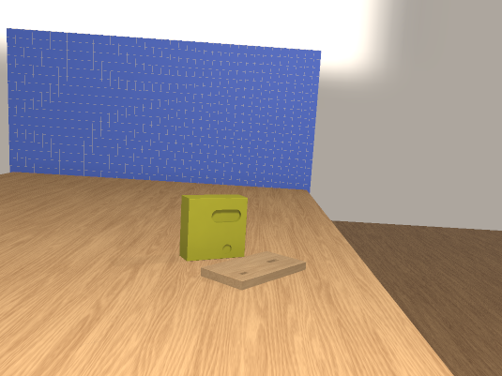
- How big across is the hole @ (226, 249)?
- About 1.5 cm.
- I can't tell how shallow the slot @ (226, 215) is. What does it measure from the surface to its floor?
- About 0.6 cm.
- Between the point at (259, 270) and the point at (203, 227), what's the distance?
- About 12.1 cm.
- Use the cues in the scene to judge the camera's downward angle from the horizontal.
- About 7 degrees.
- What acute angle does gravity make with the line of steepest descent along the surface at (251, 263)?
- About 90 degrees.
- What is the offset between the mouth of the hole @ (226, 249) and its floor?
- About 0.3 cm.
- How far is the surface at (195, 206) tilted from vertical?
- About 0 degrees.
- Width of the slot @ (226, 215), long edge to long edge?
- About 2.0 cm.
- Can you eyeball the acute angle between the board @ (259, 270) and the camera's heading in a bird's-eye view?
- About 41 degrees.
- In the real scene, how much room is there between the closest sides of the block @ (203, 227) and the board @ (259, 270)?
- About 2.7 cm.
